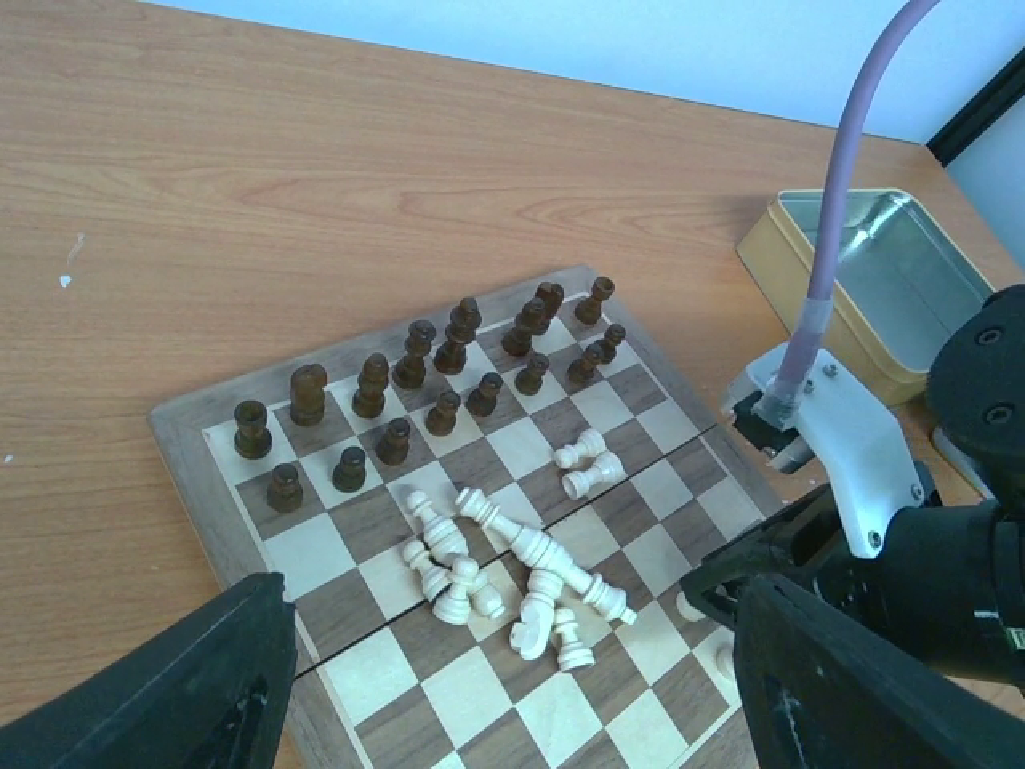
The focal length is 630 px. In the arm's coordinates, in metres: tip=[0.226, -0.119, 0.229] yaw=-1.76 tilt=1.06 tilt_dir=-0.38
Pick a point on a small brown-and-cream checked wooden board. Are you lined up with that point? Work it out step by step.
Small brown-and-cream checked wooden board: at (396, 689)
Going straight down, the gripper lands at: (364, 736)
Gap right in the picture ≈ 0.011 m
Gap up in the picture ≈ 0.017 m
Picture right, in the arm's axes = (cos(yaw), sin(yaw)) = (cos(-1.76), sin(-1.76)) = (-0.188, -0.982)
Picture up, in the arm's axes = (-sin(yaw), cos(yaw)) = (0.982, -0.188)
Move = gap right × picture right + gap up × picture up = 0.011 × (-0.188, -0.982) + 0.017 × (0.982, -0.188) = (0.015, -0.014) m
Target = tip + move = (0.226, -0.119) + (0.015, -0.014) = (0.241, -0.133) m
Distance to move = √(0.015² + (-0.014)²) = 0.021 m
Lined up (within 0.02 m)? 0.021 ≥ 0.02, so no
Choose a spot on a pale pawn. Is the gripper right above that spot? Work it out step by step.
Pale pawn: at (588, 444)
Going straight down, the gripper lands at: (364, 736)
Gap right in the picture ≈ 0.101 m
Gap up in the picture ≈ 0.142 m
Picture right, in the arm's axes = (cos(yaw), sin(yaw)) = (cos(-1.76), sin(-1.76)) = (-0.188, -0.982)
Picture up, in the arm's axes = (-sin(yaw), cos(yaw)) = (0.982, -0.188)
Move = gap right × picture right + gap up × picture up = 0.101 × (-0.188, -0.982) + 0.142 × (0.982, -0.188) = (0.120, -0.126) m
Target = tip + move = (0.226, -0.119) + (0.120, -0.126) = (0.346, -0.245) m
Distance to move = √(0.120² + (-0.126)²) = 0.174 m
Lined up (within 0.02 m)? 0.174 ≥ 0.02, so no
